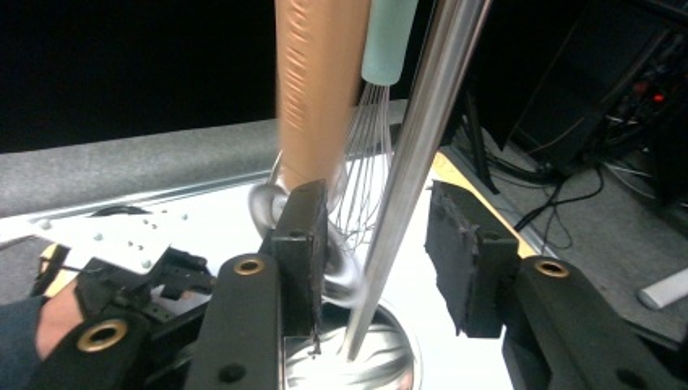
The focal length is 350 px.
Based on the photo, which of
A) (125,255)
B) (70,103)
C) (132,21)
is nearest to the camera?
(125,255)

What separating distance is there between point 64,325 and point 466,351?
0.372 m

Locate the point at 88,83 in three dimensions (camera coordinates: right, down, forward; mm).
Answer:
(-759, -329, 1042)

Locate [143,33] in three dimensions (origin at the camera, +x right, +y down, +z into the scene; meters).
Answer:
(-0.573, -0.461, 1.004)

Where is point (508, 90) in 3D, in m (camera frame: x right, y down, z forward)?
(0.623, -0.392, 1.324)

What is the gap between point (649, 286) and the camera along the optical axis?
1185 mm

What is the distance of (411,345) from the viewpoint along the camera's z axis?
0.363m

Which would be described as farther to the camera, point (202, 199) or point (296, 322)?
point (202, 199)

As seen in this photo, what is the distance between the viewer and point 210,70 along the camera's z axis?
1.176m

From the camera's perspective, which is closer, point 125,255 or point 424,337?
point 125,255

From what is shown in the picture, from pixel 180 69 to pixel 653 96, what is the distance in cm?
188.6

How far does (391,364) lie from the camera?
1.139 ft

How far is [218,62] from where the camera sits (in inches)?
45.93

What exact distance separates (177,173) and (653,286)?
1.717 metres

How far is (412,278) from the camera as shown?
424 mm

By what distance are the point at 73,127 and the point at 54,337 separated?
109.8cm

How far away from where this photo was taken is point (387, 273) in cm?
22.8

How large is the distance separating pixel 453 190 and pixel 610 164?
2028mm

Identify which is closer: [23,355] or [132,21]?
[23,355]

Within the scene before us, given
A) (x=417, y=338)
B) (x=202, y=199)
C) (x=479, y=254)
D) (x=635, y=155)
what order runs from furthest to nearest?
(x=635, y=155), (x=202, y=199), (x=417, y=338), (x=479, y=254)

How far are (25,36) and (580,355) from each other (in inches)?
50.09

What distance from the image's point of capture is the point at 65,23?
0.913 m

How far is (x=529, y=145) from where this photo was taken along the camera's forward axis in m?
1.561
